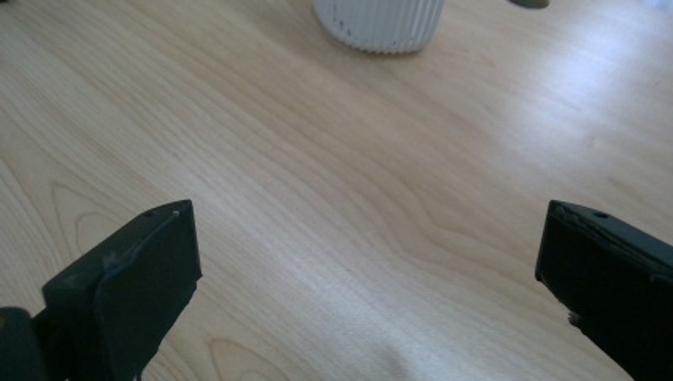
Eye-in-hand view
Q1. Tell me the distance from the viewpoint to pixel x=526, y=238.
A1. 7.6 inches

Q2. At what distance from the camera does pixel x=594, y=132 appear?
A2. 9.6 inches

Q3. Find the depth of pixel x=170, y=50.
A3. 10.1 inches

Q4. Find the distance between pixel x=89, y=64 and the camera.
A4. 9.6 inches

Q5. Looking at this photo, what's the depth of pixel x=494, y=124?
A5. 9.5 inches

Q6. Report the depth value at pixel x=59, y=45.
A6. 10.0 inches

